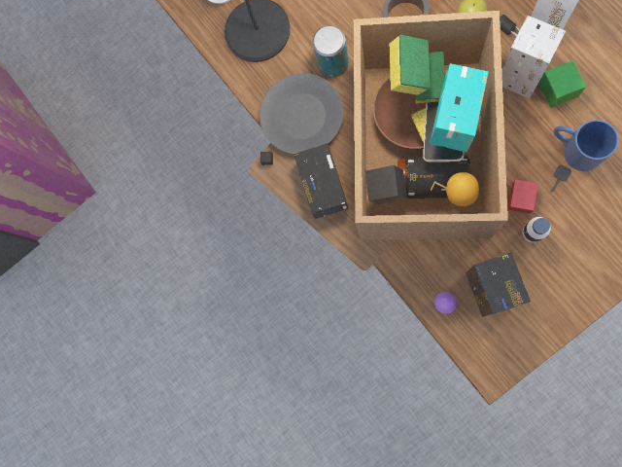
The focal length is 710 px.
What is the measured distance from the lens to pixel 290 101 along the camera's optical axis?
1532 mm

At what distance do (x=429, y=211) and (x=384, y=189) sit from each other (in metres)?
0.158

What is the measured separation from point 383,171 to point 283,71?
0.364 meters

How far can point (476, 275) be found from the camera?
1301 mm

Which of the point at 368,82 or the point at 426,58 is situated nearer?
the point at 426,58

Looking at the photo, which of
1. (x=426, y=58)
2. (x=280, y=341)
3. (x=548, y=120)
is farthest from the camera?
(x=280, y=341)

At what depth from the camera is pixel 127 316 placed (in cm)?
235.7

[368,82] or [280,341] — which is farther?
[280,341]

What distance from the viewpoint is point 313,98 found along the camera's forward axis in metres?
1.527

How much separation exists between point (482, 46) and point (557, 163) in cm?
28.1

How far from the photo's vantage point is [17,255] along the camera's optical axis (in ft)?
7.801

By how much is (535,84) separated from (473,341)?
515 millimetres

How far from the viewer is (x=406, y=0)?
152.8 centimetres

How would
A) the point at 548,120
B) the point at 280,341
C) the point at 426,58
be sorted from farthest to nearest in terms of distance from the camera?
the point at 280,341
the point at 548,120
the point at 426,58

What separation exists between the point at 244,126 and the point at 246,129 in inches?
0.49

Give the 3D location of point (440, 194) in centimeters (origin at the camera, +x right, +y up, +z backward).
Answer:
(25.5, 7.7, -140.8)

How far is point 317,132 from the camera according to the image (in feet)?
4.970

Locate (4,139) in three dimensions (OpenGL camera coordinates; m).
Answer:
(-0.829, 0.254, -1.896)

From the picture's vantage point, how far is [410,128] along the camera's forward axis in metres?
1.490

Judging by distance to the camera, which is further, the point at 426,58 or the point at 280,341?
the point at 280,341

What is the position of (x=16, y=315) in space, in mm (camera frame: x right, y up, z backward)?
(-1009, -281, -2403)

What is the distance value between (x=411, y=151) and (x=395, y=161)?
1.55 inches

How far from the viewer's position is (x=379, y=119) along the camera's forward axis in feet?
4.826
